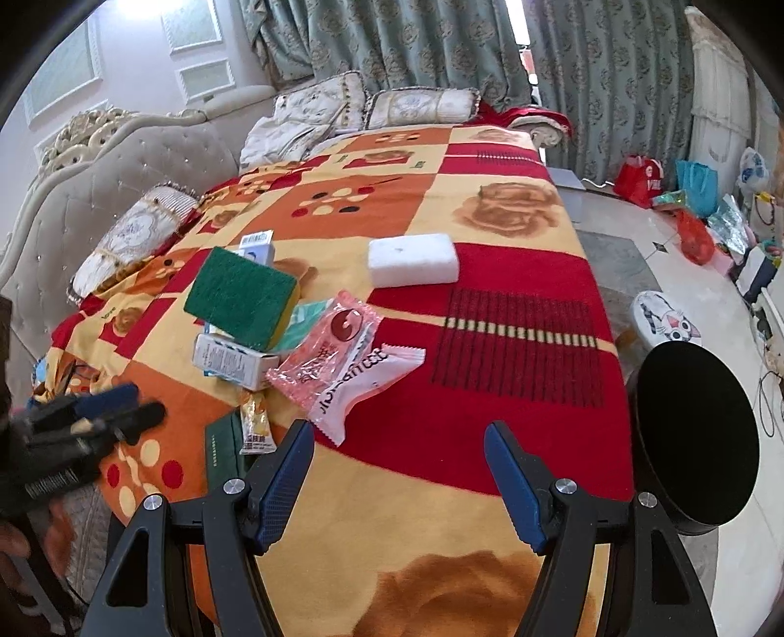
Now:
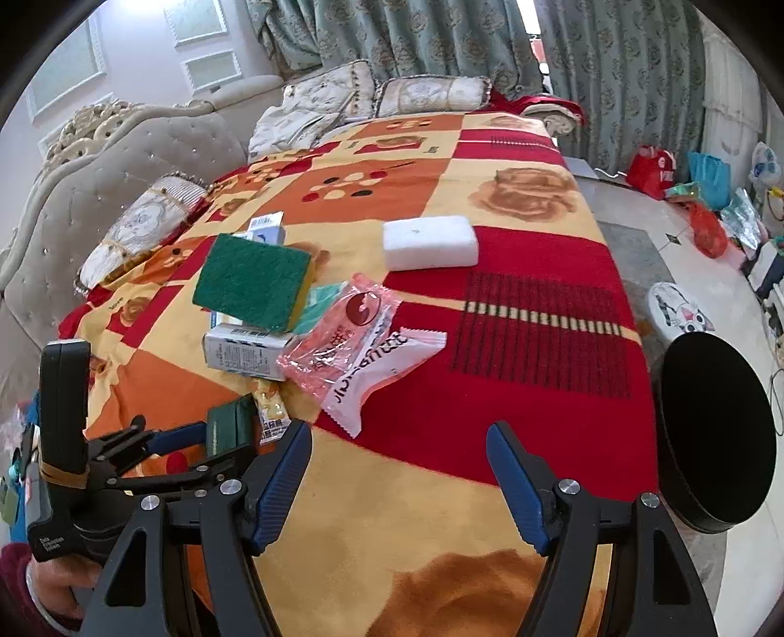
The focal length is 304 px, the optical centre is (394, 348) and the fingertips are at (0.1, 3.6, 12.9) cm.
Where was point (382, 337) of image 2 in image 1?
[364, 353]
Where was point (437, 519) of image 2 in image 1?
[418, 523]
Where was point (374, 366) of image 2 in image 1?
[356, 380]
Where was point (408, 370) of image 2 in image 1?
[389, 383]
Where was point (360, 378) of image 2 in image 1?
[344, 391]
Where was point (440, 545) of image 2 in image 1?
[421, 547]
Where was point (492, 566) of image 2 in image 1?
[471, 566]
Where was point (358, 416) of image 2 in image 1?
[342, 426]
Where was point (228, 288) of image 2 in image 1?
[218, 301]
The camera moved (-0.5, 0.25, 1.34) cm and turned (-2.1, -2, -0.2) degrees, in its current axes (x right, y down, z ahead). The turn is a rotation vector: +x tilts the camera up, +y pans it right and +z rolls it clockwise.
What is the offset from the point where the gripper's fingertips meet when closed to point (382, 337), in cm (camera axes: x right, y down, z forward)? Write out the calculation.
Match in image 1: (364, 353)
Lens distortion: small
Without the rotation = (364, 353) rotated by (2.1, 2, 0.2) degrees = (375, 342)
Disparity in x = 375 − 382 = -7 px, too small to triangulate
Depth by eye ≈ 19.3 cm
Right of the camera = (x − centre x) × depth ÷ focal length = (382 − 394) × 19.3 ÷ 304 = -0.8 cm
Down from the camera = (y − centre y) × depth ÷ focal length = (337 − 348) × 19.3 ÷ 304 = -0.7 cm
From the fingertips = (right, down, depth) − fingertips = (-0.8, -0.7, 19.3) − (0.1, 3.6, 12.9) = (-0.9, -4.3, 6.4) cm
Between the fingers? no
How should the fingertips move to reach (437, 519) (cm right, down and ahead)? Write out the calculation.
Match in image 1: (418, 523)
Lens distortion: too large to triangulate
Depth by eye ≈ 15.2 cm
Right of the camera ≈ 2.5 cm
Down from the camera ≈ 9.8 cm
From the fingertips = (right, down, depth) − fingertips = (2.5, 9.8, 15.2) − (0.1, 3.6, 12.9) = (2.4, 6.2, 2.3) cm
Between the fingers? no
